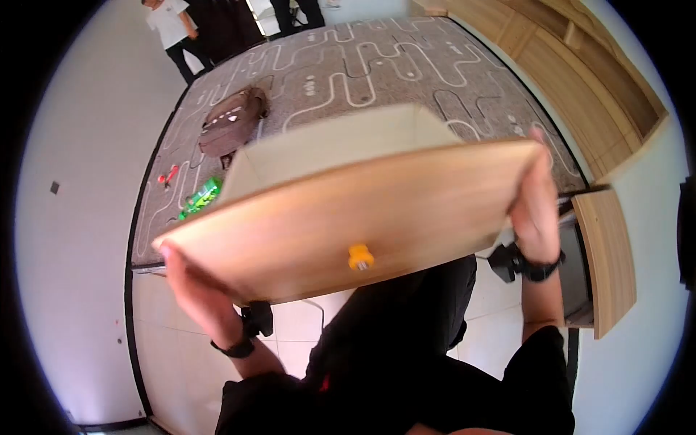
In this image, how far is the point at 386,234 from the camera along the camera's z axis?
0.221 meters

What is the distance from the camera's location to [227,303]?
0.228m

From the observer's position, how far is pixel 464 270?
0.520 meters

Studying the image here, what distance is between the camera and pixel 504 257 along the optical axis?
251mm

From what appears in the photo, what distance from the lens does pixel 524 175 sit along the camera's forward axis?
176 mm

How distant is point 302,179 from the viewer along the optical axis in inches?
5.87

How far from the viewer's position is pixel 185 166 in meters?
0.751
